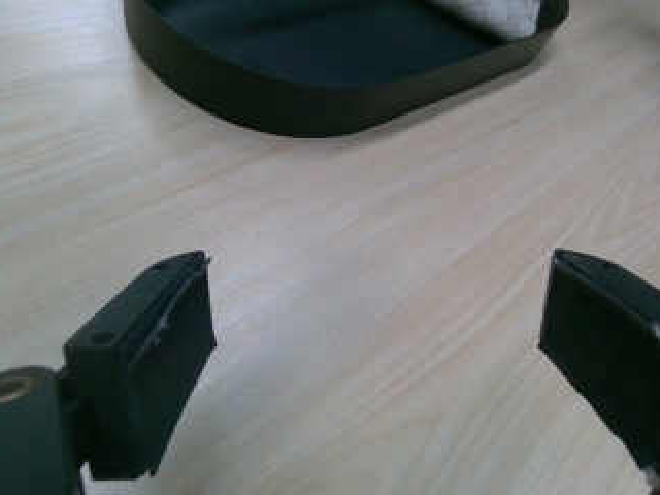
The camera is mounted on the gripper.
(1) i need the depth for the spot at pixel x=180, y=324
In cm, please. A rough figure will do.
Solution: About 8 cm
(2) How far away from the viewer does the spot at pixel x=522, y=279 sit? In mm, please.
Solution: About 196 mm
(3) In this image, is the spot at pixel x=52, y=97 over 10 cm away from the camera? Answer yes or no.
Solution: Yes
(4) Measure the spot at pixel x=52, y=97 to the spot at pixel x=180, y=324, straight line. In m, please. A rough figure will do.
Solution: About 0.14 m
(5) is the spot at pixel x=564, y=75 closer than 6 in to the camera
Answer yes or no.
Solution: No
